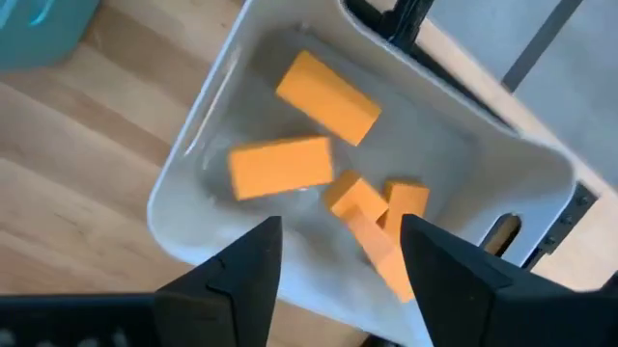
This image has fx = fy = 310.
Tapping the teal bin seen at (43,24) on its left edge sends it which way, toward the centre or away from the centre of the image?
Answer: toward the centre
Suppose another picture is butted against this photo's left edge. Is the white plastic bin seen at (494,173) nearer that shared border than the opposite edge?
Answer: no
